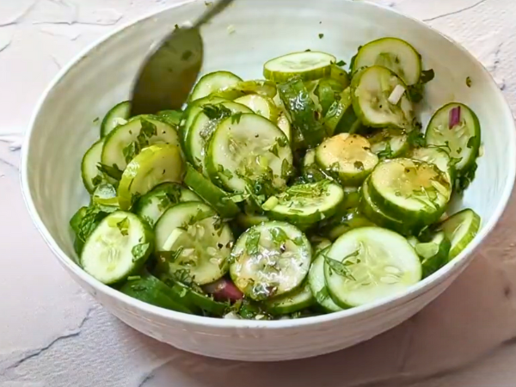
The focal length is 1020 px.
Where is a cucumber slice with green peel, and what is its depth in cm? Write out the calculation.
Location: (370, 267)
Edges: (325, 277), (417, 255)
Apparent size = √((417 - 325)² + (277 - 255)²) = 95 px
Actual size ≈ 4.0 cm
Depth = focal length × actual size / apparent size = 1020 × 4.0 / 95 = 42.9 cm
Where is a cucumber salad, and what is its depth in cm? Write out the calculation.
Location: (280, 189)
Edges: (74, 230), (476, 151)
Apparent size = √((476 - 74)² + (230 - 151)²) = 410 px
Actual size ≈ 19.1 cm
Depth = focal length × actual size / apparent size = 1020 × 19.1 / 410 = 47.5 cm
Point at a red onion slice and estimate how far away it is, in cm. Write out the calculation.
Location: (224, 290)
Edges: (204, 285), (242, 295)
Apparent size = √((242 - 204)² + (295 - 285)²) = 39 px
Actual size ≈ 1.8 cm
Depth = focal length × actual size / apparent size = 1020 × 1.8 / 39 = 47.1 cm
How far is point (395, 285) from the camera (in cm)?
42.1
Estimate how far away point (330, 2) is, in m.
0.56
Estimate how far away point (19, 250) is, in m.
0.52
